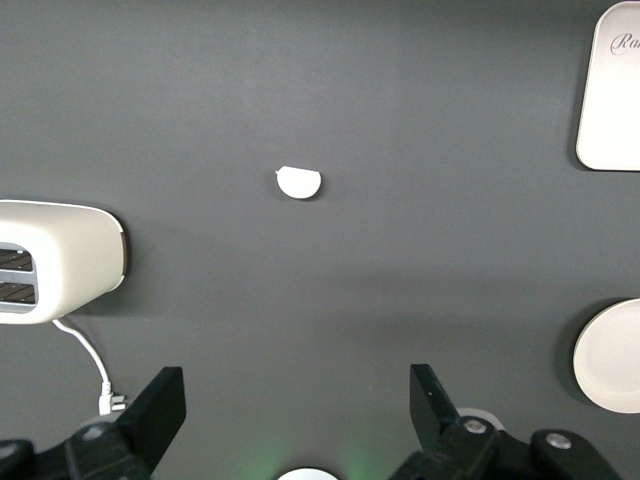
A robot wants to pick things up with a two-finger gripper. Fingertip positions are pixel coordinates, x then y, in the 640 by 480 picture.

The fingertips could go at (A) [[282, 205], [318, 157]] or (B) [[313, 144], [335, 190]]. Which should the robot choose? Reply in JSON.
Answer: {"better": "A", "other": "slips"}

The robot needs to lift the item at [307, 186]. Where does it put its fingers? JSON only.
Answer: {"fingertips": [[296, 202], [302, 162]]}

